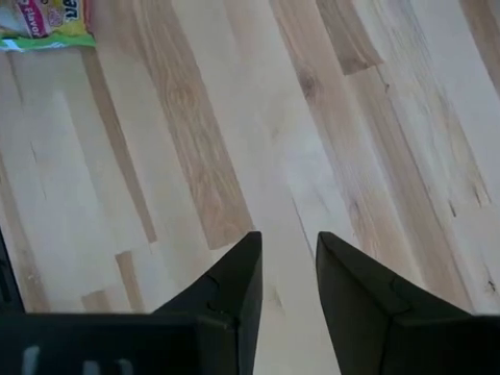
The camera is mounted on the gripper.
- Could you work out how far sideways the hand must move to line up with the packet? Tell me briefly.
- Approximately 214 mm to the left.
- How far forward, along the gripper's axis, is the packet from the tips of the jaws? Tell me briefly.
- Estimated 230 mm.
